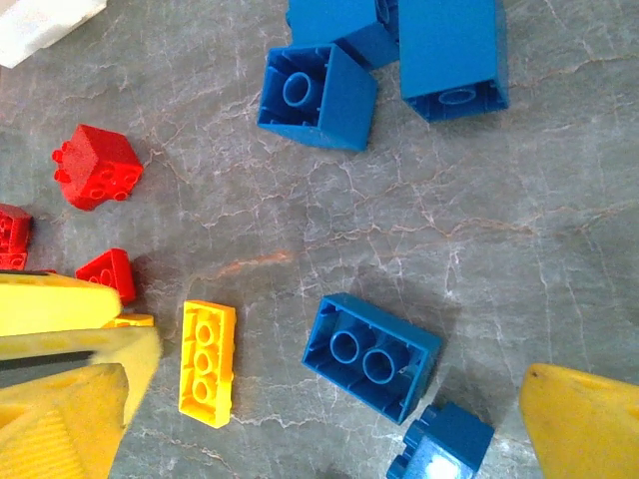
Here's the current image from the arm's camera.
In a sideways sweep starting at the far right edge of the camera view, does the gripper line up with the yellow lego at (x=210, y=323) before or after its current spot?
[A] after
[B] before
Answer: [A]
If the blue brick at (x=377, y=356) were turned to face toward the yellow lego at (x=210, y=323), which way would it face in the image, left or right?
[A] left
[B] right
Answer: [A]
